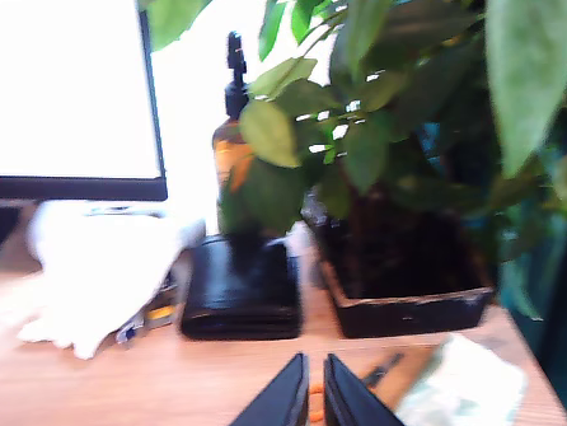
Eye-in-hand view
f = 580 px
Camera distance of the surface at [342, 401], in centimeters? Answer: 10.2 cm
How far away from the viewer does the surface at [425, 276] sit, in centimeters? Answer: 48.9 cm
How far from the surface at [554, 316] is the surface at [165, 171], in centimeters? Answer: 47.1 cm
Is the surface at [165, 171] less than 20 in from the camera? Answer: yes
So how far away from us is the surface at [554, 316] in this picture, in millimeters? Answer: 635 mm
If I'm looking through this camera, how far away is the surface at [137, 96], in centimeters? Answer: 38.2 cm
